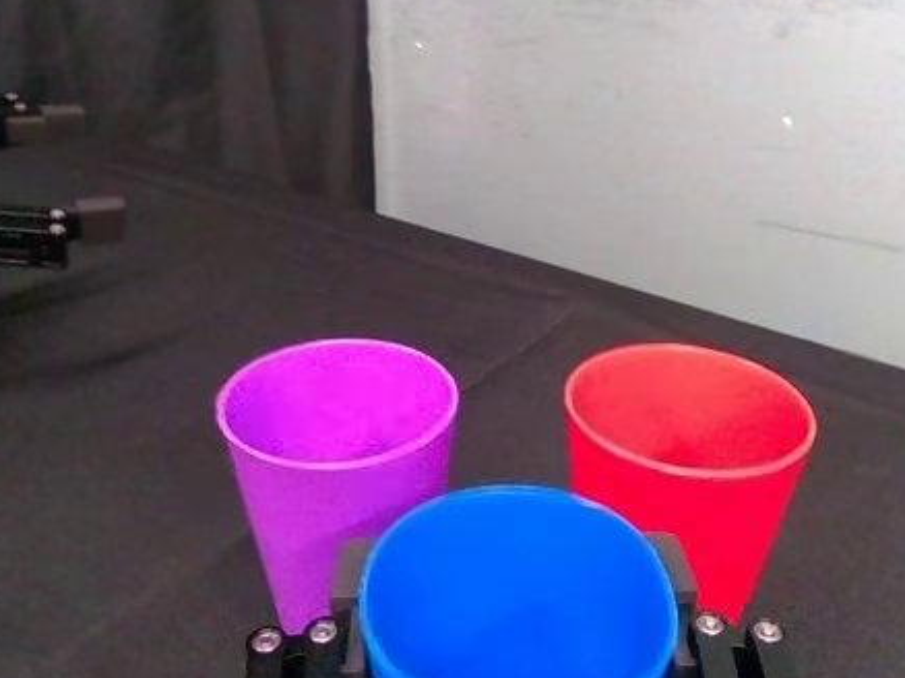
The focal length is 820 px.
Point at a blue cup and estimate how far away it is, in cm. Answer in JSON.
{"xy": [519, 614], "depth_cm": 18.3}
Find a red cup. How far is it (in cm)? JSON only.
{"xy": [689, 439], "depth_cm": 25.1}
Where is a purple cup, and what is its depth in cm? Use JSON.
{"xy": [335, 428], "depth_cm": 25.4}
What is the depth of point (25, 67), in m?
0.738
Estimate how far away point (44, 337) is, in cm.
42.3
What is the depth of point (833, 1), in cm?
61.6
